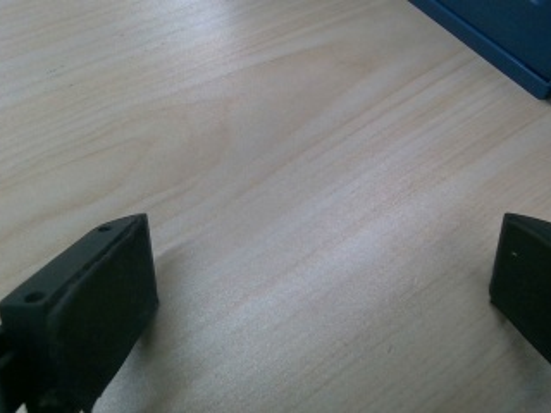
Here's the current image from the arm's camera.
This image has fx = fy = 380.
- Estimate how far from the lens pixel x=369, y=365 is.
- Close to 0.092 m.
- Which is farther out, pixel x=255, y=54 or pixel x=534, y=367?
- Pixel x=255, y=54, by depth.
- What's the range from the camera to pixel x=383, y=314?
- I'd say 0.098 m.
